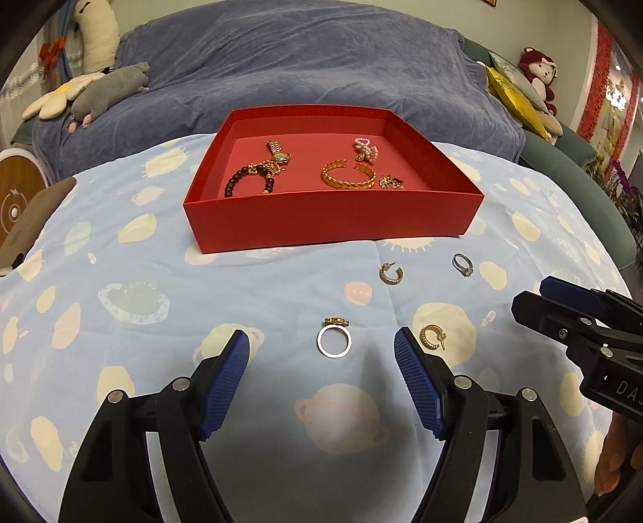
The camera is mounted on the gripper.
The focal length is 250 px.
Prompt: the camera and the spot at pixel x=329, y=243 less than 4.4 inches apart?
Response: no

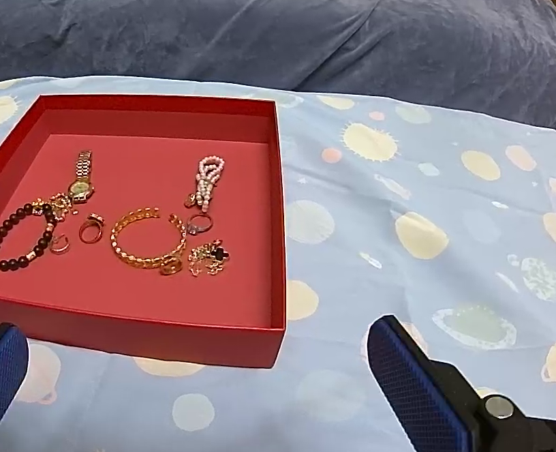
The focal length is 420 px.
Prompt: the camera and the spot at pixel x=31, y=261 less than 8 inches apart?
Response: no

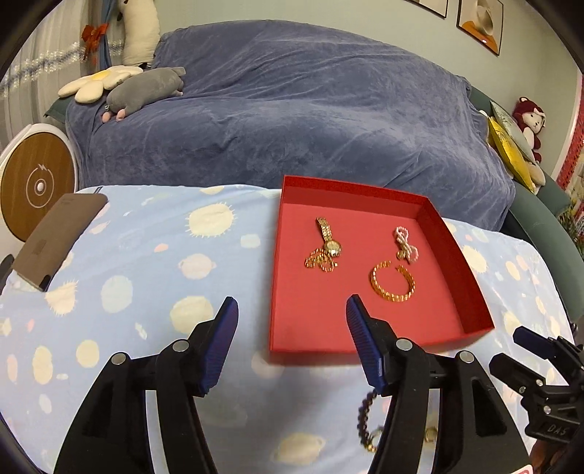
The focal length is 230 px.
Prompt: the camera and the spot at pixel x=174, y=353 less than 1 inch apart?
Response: no

